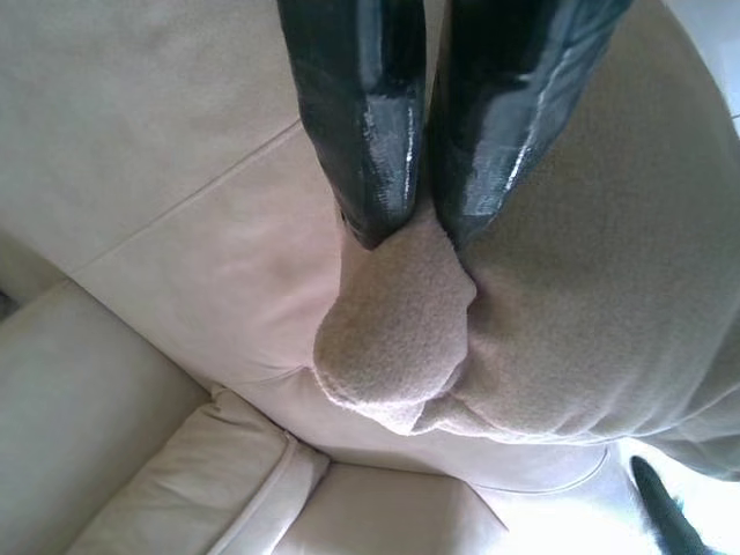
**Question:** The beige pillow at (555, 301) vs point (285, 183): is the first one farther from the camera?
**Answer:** Nope.

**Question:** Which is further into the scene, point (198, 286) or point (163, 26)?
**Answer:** Point (198, 286).

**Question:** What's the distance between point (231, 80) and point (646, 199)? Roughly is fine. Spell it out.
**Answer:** Thirty-three centimetres.

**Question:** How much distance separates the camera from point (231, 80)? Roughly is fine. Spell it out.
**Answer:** Thirty-five centimetres.

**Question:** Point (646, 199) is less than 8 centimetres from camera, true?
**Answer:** Nope.

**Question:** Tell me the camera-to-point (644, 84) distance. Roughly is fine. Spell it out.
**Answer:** Eleven centimetres.

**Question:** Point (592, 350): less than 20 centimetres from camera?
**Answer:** Yep.

